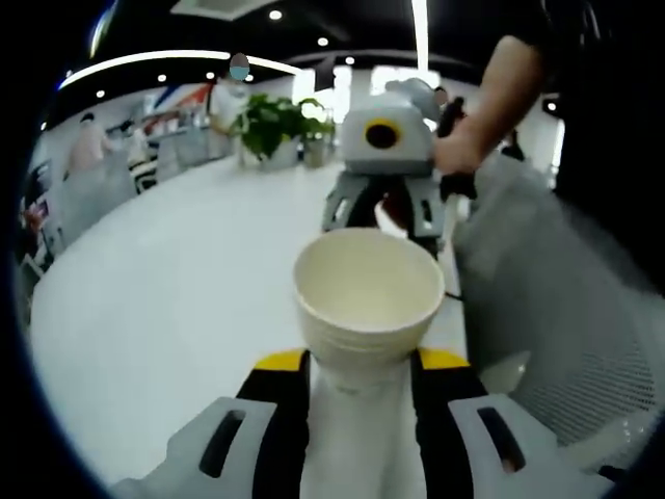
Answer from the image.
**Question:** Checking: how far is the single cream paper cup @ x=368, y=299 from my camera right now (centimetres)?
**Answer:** Roughly 13.5 centimetres from the viewpoint.

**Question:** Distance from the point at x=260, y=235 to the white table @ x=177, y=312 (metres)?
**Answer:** Somewhere around 0.188 metres.

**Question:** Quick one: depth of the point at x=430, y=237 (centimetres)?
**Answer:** 15.7 centimetres or so.

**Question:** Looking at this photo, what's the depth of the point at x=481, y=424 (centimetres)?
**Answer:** About 4.4 centimetres.

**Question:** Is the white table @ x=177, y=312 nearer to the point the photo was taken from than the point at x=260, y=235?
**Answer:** Yes.

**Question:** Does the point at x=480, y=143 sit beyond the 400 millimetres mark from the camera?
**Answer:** No.

